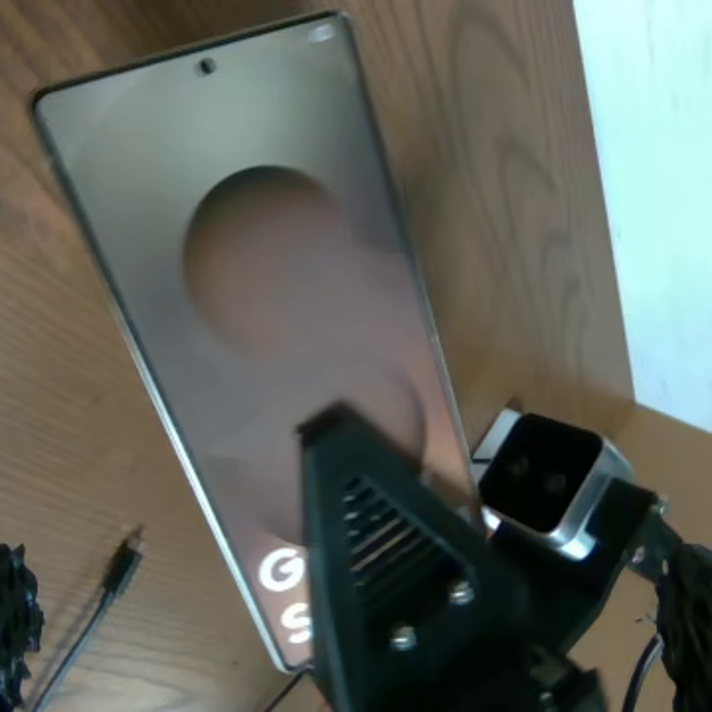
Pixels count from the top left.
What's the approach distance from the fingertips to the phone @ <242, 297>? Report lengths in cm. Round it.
about 7 centimetres
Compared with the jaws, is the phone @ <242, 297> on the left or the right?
left
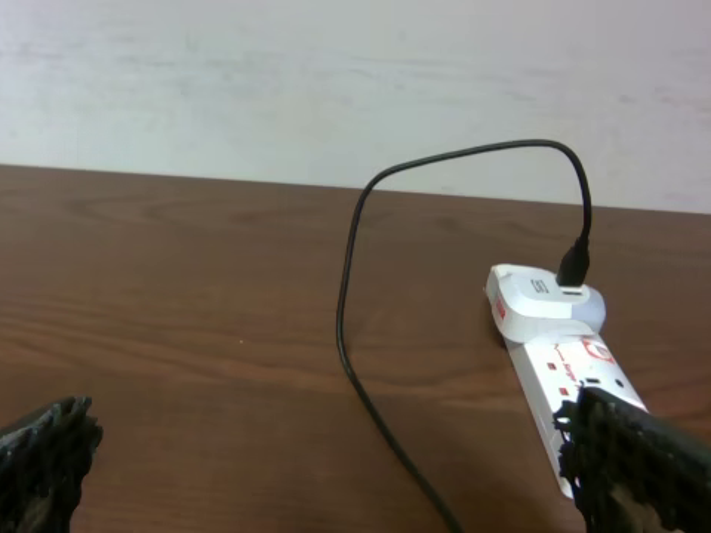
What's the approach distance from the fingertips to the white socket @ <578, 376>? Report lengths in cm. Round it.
about 17 centimetres
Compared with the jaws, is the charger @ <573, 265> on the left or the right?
right
